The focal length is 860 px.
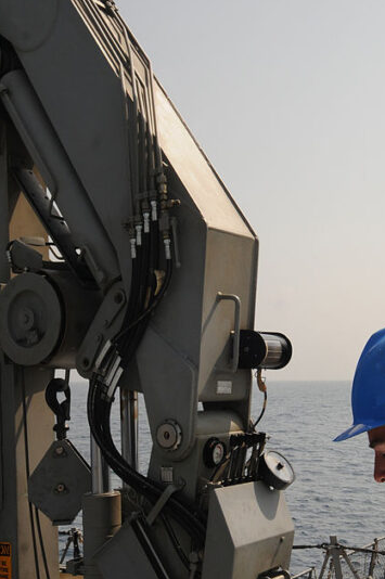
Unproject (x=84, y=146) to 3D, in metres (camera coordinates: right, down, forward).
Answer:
(-0.60, -0.78, 4.97)

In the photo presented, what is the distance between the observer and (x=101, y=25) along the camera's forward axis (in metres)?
5.10

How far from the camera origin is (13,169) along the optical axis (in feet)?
18.5

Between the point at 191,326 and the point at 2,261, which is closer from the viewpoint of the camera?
the point at 191,326

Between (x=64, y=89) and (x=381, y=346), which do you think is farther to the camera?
(x=64, y=89)

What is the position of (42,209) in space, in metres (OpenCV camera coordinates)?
(-0.93, -0.49, 5.54)

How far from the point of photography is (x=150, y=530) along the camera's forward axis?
4.55 meters

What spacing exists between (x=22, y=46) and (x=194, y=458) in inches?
103

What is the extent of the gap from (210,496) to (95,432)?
0.76 m

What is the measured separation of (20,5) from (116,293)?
6.01ft

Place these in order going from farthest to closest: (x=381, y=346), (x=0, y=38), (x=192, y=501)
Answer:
1. (x=0, y=38)
2. (x=192, y=501)
3. (x=381, y=346)

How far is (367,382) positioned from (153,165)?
2638 mm

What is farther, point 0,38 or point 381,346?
point 0,38

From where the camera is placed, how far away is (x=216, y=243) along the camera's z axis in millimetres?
4585

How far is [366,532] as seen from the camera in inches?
984

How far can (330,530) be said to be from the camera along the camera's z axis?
25170 millimetres

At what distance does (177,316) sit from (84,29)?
5.61 feet

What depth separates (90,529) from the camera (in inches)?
188

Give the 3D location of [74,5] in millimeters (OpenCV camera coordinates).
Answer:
(-654, -1575, 5094)

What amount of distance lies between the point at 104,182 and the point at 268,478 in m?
1.88

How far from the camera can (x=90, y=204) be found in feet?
16.4

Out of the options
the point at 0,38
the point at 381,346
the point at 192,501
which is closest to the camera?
the point at 381,346

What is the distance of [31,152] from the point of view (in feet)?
17.0
